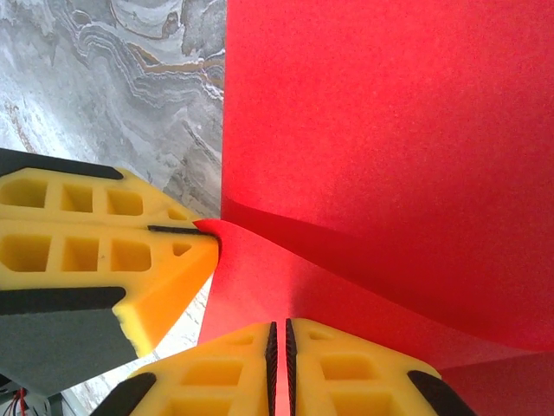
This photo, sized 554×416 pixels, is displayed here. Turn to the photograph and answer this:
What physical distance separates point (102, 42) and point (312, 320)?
13.9cm

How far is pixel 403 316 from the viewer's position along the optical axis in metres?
0.079

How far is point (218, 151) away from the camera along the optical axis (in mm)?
110

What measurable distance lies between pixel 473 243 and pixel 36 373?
0.113m

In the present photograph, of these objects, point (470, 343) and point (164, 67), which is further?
point (164, 67)

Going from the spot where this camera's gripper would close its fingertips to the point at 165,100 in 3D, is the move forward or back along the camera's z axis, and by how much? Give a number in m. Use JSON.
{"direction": "forward", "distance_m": 0.029}

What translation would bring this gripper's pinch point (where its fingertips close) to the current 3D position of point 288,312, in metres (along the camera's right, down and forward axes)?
(0.002, -0.005, 0.007)

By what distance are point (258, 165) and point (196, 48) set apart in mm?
45

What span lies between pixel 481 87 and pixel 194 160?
0.088m

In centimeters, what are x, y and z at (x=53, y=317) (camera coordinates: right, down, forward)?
(-5.0, 2.4, 7.4)

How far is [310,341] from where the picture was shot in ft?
0.250

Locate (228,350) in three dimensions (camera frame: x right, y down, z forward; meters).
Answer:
(-0.011, 0.030, 0.072)

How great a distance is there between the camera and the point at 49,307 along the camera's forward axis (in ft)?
0.241

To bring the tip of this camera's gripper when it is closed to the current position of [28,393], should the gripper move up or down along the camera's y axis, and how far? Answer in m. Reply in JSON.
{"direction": "down", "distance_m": 0.156}

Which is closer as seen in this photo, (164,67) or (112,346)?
(112,346)

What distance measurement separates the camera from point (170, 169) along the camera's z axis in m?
0.129

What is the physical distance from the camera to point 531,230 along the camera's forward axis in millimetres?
61

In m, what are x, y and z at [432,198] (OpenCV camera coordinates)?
(0.032, -0.002, 0.070)

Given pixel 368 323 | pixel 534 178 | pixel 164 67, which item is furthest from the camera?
pixel 164 67

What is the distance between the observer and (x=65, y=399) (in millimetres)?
300

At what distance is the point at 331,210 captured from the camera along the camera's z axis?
0.085 metres

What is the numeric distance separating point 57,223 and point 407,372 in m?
0.090

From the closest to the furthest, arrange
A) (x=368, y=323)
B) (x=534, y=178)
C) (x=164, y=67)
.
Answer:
1. (x=534, y=178)
2. (x=368, y=323)
3. (x=164, y=67)

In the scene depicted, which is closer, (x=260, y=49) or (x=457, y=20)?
(x=457, y=20)

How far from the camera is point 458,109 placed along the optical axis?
0.063 m

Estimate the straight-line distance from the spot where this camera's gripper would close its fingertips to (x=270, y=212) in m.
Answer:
0.035

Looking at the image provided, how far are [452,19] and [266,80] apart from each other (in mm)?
45
